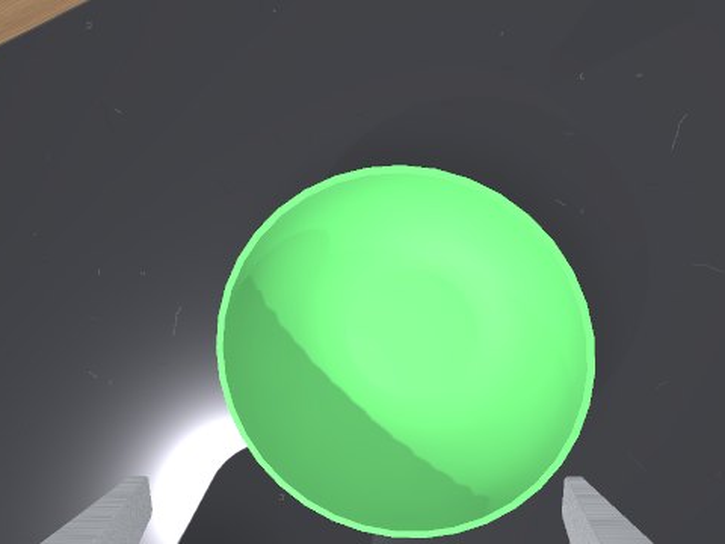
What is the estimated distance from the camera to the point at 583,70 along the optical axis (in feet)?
0.957

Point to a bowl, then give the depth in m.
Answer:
(405, 351), 0.323 m

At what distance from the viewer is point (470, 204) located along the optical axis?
283 millimetres

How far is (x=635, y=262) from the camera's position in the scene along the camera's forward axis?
29.9cm

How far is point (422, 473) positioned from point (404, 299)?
0.273ft

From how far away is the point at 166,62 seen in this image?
331 millimetres

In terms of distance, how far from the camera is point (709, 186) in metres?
0.288

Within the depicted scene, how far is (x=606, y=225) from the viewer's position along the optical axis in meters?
0.299

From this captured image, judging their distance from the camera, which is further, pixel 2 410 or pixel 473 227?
pixel 2 410

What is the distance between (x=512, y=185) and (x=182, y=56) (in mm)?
174

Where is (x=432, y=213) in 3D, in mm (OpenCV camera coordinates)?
(32, -26, 298)

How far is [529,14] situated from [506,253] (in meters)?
0.108

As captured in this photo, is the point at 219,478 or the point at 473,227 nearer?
the point at 473,227

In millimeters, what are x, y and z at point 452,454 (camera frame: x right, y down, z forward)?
(43, 87, 313)

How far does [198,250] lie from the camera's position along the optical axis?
342mm

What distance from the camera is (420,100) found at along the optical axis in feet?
1.012

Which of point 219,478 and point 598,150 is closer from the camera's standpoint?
point 598,150

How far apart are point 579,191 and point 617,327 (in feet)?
0.218
